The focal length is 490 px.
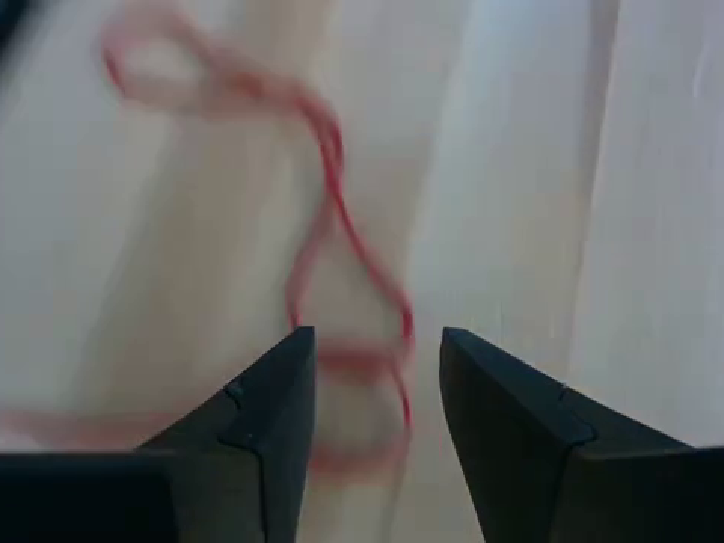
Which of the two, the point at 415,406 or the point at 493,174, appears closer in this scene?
the point at 415,406

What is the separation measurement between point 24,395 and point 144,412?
33mm

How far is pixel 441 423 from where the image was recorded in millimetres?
127

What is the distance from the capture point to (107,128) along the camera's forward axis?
15.4cm

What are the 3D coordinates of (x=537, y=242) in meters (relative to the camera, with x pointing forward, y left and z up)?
(0.143, -0.050, 0.008)

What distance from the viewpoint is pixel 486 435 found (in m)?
0.084

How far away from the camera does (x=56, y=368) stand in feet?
0.425

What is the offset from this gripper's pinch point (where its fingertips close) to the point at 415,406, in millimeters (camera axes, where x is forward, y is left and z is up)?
(18, -8, -17)

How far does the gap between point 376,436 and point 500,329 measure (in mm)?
44

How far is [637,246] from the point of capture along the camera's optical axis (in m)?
0.143

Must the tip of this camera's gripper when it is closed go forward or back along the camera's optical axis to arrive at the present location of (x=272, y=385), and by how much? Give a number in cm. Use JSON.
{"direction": "back", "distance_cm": 3.3}

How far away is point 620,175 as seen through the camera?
150mm

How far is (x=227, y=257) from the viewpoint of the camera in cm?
14.1

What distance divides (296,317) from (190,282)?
0.105ft

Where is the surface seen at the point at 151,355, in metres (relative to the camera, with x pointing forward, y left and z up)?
(0.131, 0.057, -0.023)

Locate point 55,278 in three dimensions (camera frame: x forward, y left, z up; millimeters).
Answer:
(138, 89, -2)

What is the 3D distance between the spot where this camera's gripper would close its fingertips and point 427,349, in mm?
26

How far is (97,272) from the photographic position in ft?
0.454

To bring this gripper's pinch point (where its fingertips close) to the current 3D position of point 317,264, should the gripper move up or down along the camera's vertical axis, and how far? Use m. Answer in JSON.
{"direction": "up", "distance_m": 0.020}

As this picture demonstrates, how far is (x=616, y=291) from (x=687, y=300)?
19 mm

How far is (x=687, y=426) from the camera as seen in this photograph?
127mm

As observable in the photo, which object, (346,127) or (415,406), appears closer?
(415,406)

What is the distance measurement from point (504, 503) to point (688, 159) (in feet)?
0.418

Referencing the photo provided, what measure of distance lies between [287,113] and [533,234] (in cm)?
8.4
